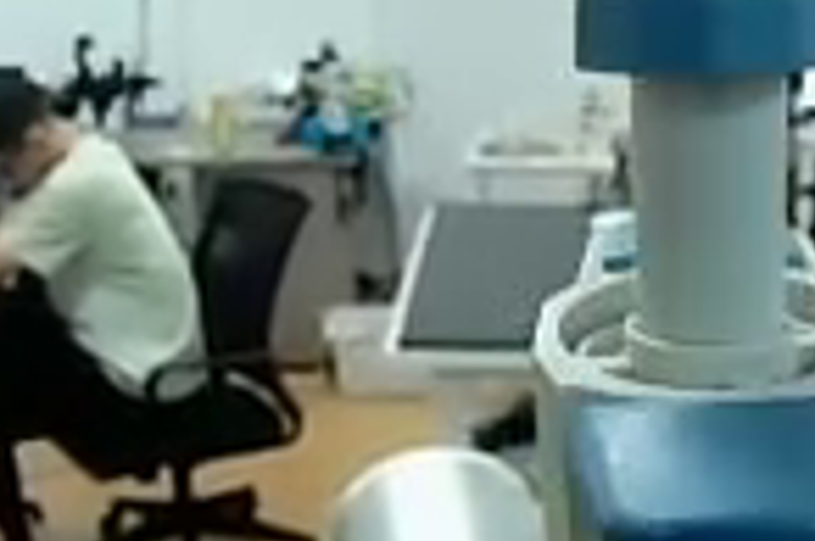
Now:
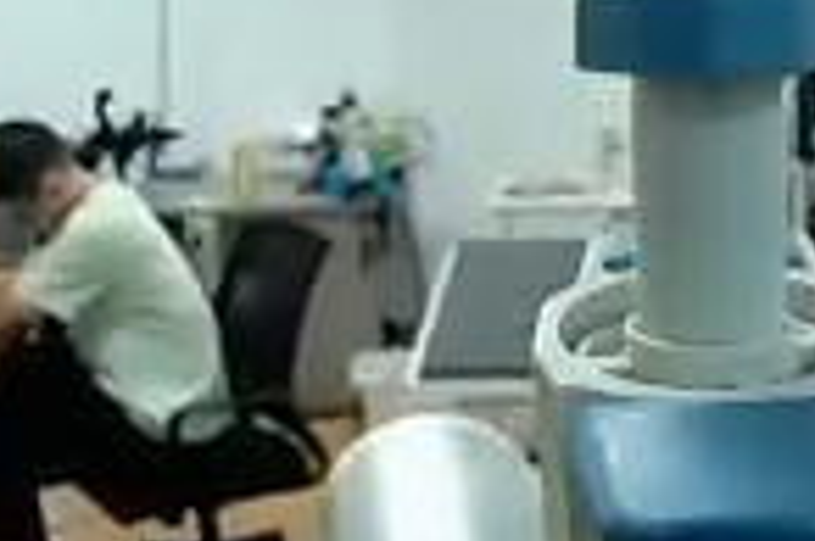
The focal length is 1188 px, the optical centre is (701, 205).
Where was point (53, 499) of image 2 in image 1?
[28, 452]
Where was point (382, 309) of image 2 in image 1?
[356, 263]
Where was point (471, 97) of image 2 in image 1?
[452, 54]
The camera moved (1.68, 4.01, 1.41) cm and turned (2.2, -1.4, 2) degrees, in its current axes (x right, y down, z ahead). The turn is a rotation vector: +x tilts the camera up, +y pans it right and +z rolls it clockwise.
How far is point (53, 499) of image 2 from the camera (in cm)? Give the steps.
In image 1: (28, 452)
Lens distortion: too large to triangulate
Estimated depth ≈ 294.8 cm
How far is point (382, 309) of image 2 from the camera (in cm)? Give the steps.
In image 1: (356, 263)
Lens distortion: too large to triangulate
Estimated depth ≈ 391.7 cm
